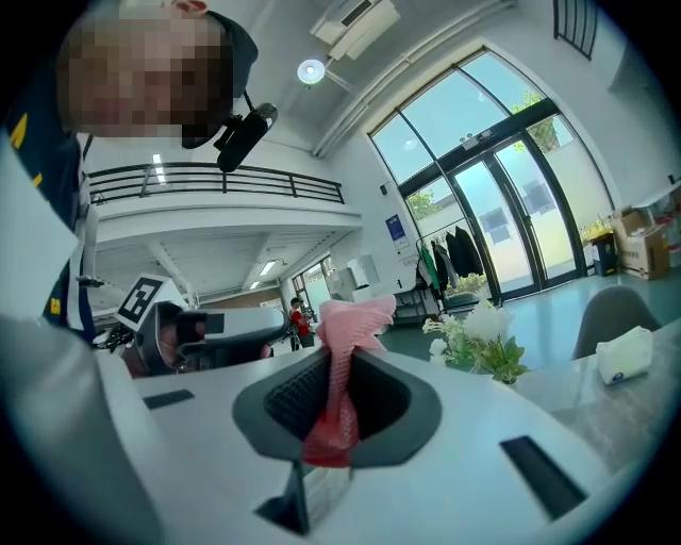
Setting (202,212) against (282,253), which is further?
(282,253)

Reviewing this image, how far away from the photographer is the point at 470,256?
1.84 meters

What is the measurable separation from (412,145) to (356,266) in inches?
110.61

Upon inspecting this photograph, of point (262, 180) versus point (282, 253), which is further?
point (282, 253)

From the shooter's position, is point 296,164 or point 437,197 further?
point 296,164

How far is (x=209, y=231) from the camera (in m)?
1.61

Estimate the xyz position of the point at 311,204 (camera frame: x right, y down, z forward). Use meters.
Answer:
(-0.509, -1.124, 2.681)

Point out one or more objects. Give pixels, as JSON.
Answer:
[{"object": "cloth", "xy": [347, 319]}]

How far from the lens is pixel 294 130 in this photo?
322.4 cm

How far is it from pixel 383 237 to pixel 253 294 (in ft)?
16.99

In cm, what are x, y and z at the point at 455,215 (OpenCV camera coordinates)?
(200.5, -91.4, 232.5)

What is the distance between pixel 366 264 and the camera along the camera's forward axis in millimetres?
3310

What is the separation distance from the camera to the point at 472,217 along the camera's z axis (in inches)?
82.95

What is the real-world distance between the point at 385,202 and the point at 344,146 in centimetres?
203.3

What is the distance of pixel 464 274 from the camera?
78.37 inches

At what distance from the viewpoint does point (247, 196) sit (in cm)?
192.2

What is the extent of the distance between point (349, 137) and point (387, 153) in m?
1.13

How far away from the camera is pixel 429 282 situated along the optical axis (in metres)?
2.34
